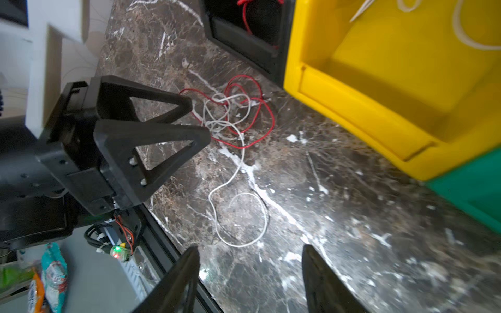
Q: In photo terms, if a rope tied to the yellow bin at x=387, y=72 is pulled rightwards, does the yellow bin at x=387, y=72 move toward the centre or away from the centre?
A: away from the centre
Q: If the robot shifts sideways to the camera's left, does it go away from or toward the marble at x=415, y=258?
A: away from
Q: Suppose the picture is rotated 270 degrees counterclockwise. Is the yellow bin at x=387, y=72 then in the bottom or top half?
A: bottom
